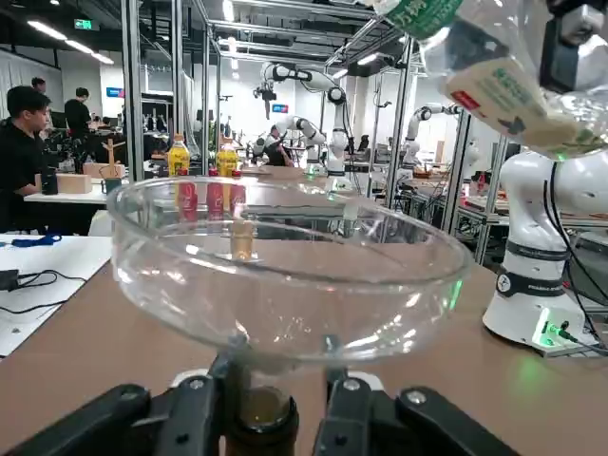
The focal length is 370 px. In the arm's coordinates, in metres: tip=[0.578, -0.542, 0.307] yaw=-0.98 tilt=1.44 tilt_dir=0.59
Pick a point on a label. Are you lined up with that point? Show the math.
Label: pixel (421, 18)
Spot straight below the gripper: (285, 376)
Offset right in the image ≈ 0.078 m
Offset up in the image ≈ 0.156 m
Image right, in the arm's axes = (cos(yaw), sin(yaw)) = (cos(-0.98), sin(-0.98)) = (0.557, -0.830)
Image up, in the arm's axes = (-sin(yaw), cos(yaw)) = (0.830, 0.557)
Move = offset right · image right + offset up · image up = 0.078 · (0.557, -0.830) + 0.156 · (0.830, 0.557) = (0.173, 0.022) m
Target = tip + move = (0.578, -0.542) + (0.173, 0.022) = (0.751, -0.520) m
Distance to move = √(0.173² + 0.022²) = 0.174 m
Lined up (within 0.02 m)? 0.174 ≥ 0.02, so no
